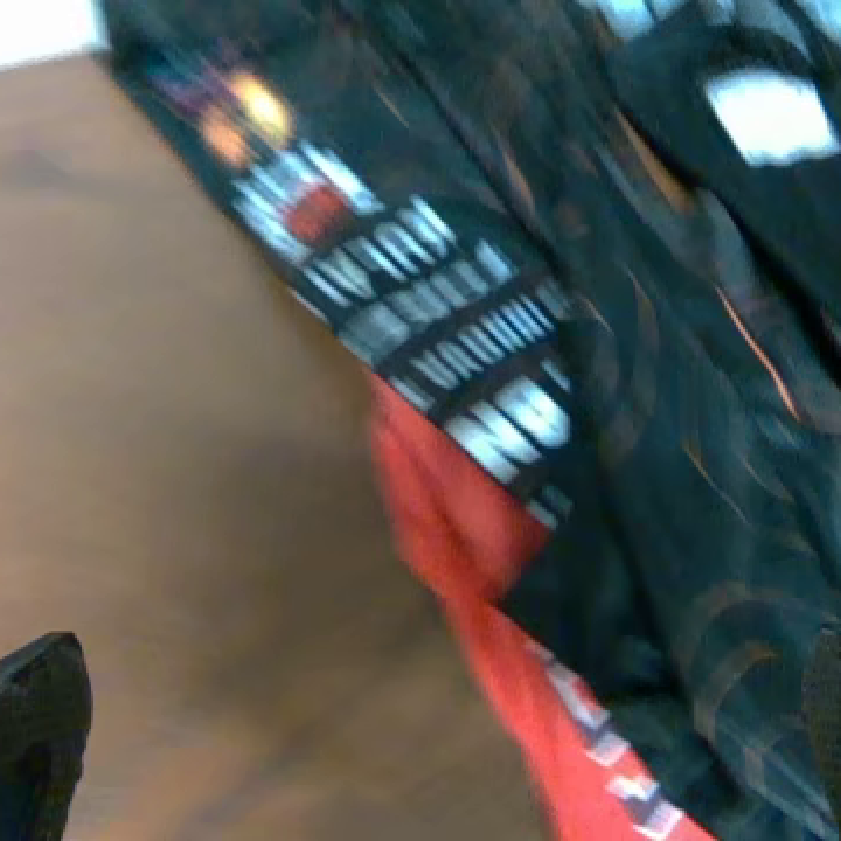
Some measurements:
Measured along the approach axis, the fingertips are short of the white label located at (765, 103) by 27.4 centimeters.
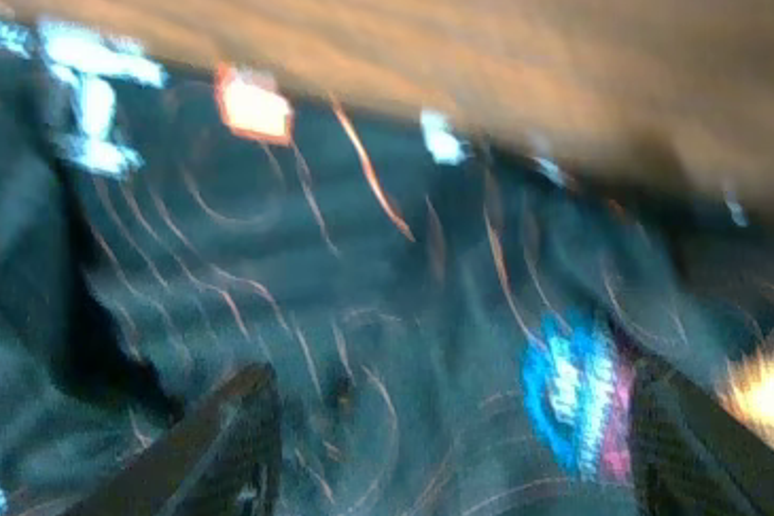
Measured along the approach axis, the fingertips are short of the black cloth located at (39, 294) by 12.7 centimeters.
